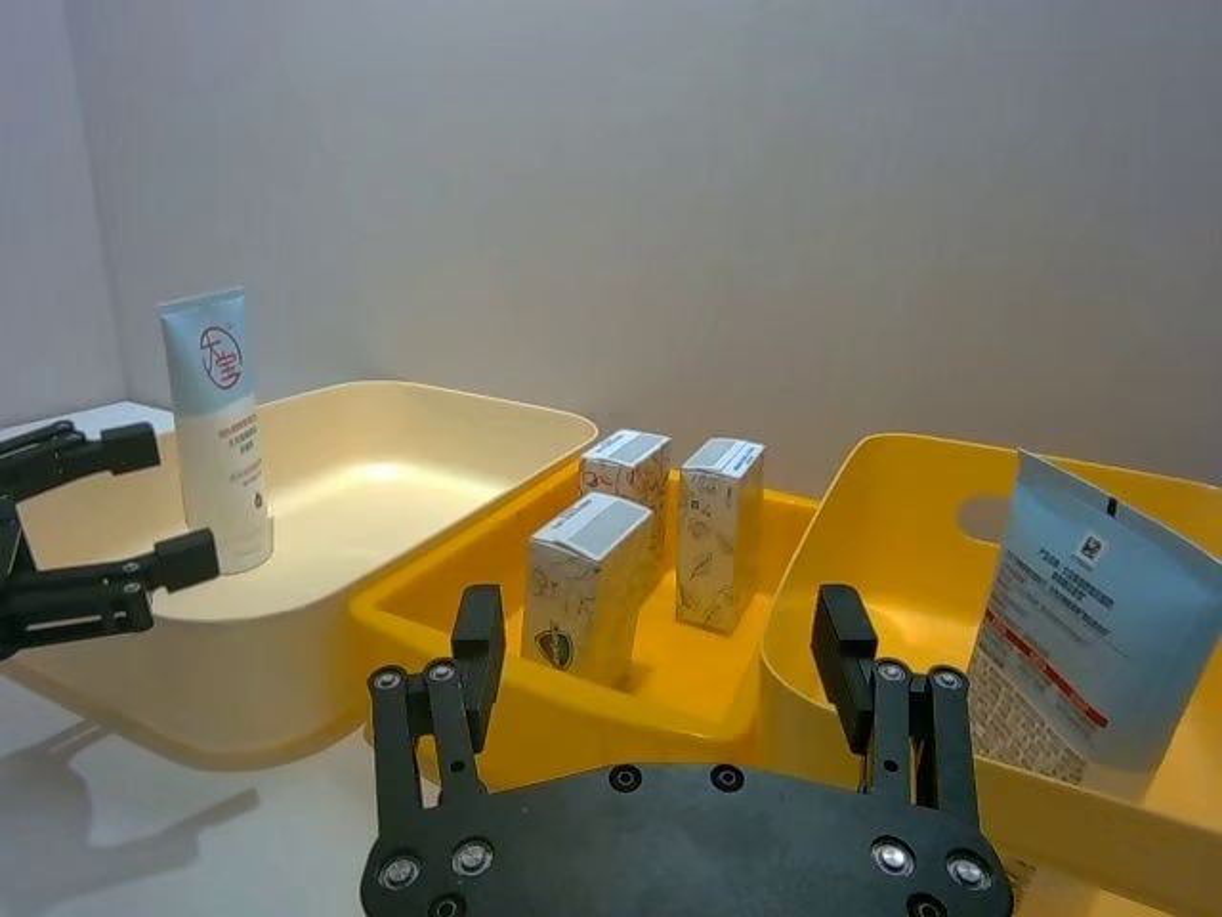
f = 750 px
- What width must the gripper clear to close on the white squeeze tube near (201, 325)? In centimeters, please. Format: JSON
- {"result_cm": 4.7}
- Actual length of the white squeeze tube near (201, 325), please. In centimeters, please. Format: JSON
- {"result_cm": 17.4}
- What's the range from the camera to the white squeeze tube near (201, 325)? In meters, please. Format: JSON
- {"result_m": 0.435}
